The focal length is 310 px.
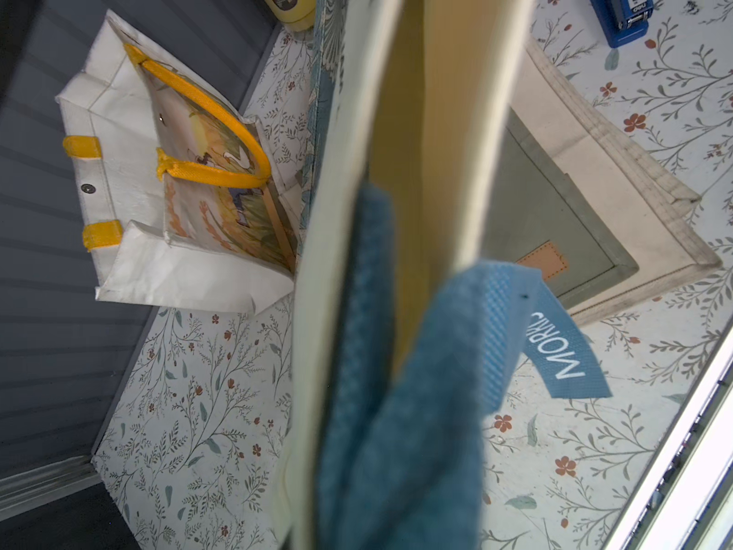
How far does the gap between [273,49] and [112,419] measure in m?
0.742

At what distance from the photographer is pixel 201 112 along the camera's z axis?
1.316ft

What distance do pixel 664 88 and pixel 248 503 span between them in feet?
2.313

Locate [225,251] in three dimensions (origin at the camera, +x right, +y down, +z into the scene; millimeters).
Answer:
(-153, -24, 323)

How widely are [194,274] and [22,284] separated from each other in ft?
1.013

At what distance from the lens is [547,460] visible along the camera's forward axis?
0.328 metres

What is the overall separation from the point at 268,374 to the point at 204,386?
0.137 m

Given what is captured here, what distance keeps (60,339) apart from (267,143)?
47.3 cm

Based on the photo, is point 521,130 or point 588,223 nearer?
point 588,223

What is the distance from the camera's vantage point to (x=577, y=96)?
337 millimetres

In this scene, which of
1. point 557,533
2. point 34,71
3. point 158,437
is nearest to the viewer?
point 557,533

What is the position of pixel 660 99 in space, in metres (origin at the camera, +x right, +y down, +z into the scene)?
(0.302, -0.170, 0.335)

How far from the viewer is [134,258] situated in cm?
29.3

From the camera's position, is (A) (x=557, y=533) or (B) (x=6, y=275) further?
(B) (x=6, y=275)

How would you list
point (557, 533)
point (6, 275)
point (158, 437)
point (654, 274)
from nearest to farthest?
point (654, 274) → point (557, 533) → point (6, 275) → point (158, 437)

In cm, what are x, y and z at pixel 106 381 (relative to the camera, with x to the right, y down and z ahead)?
(-52.5, 20.0, 59.2)

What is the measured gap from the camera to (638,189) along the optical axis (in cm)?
30.2

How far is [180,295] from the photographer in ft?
1.173

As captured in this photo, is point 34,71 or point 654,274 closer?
point 654,274

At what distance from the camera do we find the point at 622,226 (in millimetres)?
302

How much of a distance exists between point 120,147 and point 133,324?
343 millimetres

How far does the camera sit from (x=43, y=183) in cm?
40.1

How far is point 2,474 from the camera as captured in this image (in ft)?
1.653
